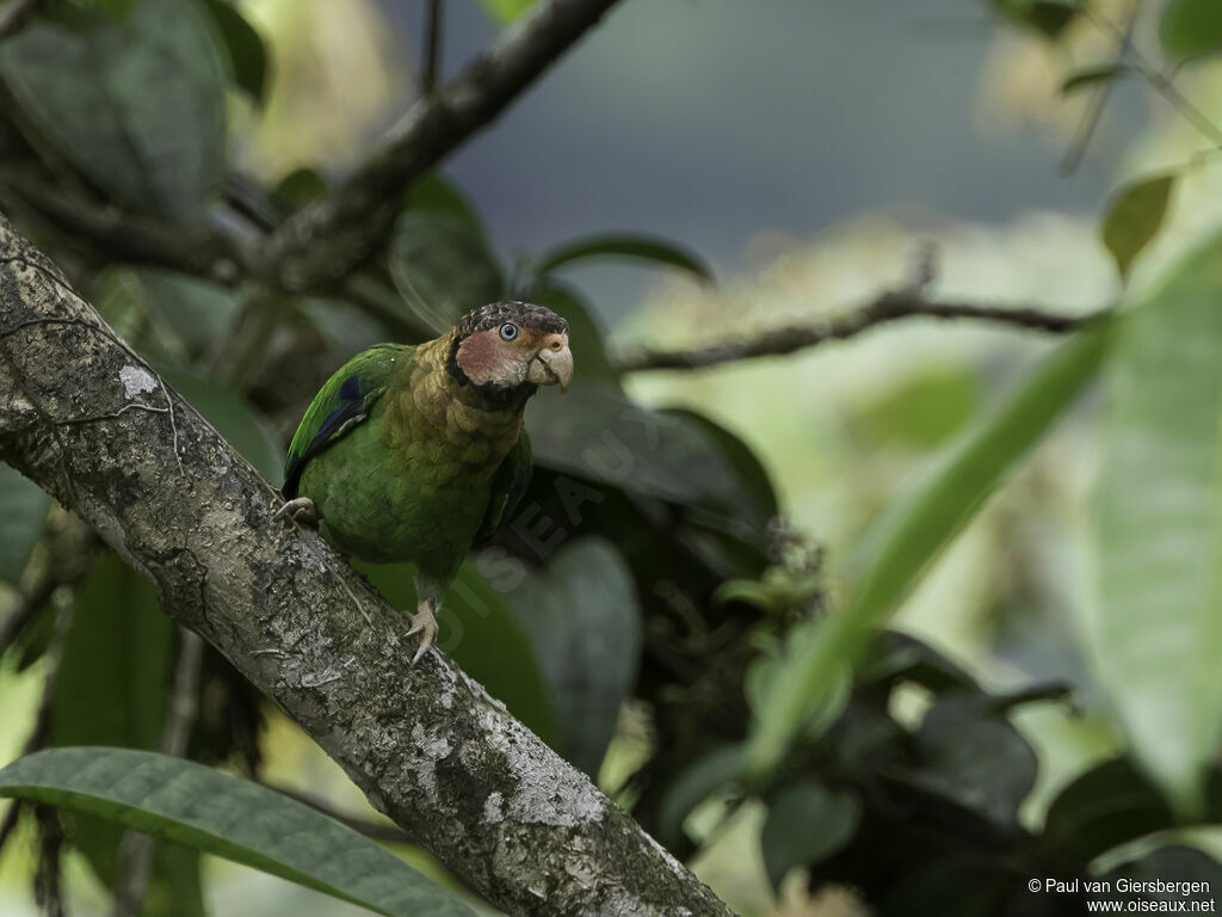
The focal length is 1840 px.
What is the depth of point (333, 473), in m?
0.658
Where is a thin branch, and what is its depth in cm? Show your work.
Location: (845, 328)
Endpoints: (613, 362), (1105, 311)
Size in the image = √((1105 - 613)² + (362 - 311)²) = 495 px
Actual size ≈ 25.5 cm
Depth = focal length × actual size / size in the image = 1840 × 25.5 / 495 = 94.8 cm
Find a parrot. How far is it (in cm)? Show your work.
Location: (426, 445)
Endpoints: (341, 553), (539, 306)
Size in the image = √((539 - 341)² + (553 - 306)²) = 317 px
Actual size ≈ 11.2 cm
Depth = focal length × actual size / size in the image = 1840 × 11.2 / 317 = 65.0 cm
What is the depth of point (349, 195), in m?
0.795
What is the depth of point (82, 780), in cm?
52.6
